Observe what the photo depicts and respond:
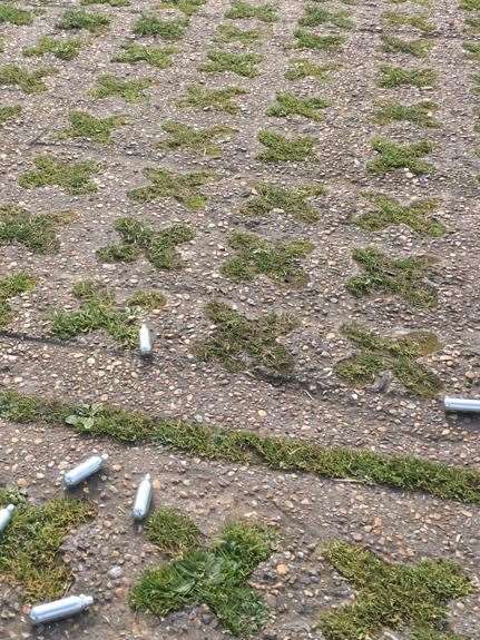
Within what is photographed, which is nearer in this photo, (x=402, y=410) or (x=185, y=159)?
(x=402, y=410)

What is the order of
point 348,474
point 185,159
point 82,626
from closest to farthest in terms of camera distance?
point 82,626 → point 348,474 → point 185,159

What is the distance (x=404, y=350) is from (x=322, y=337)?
271 millimetres

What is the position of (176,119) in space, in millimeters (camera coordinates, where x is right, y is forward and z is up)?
(-296, 4434, 939)

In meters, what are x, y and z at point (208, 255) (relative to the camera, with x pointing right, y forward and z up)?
(-0.12, 3.59, 0.24)

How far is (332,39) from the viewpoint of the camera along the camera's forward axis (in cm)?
525

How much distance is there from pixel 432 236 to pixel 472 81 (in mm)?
1494

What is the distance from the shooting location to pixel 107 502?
267 centimetres

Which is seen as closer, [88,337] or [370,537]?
[370,537]

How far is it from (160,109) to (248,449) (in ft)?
7.17

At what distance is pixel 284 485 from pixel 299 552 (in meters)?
0.22

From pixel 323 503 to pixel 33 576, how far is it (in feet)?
2.64

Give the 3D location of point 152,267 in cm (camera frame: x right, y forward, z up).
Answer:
(-32, 351, 19)

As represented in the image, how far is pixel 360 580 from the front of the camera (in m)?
2.53

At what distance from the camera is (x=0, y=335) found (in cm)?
317

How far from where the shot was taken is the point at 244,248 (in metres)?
3.63

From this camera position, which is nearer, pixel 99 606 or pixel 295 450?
pixel 99 606

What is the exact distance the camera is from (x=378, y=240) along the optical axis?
3721 millimetres

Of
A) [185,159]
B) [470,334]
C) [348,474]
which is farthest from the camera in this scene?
[185,159]

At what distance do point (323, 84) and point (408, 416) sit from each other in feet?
7.68

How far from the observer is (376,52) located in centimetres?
513

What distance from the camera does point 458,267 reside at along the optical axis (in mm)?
3603

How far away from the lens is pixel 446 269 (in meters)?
3.59
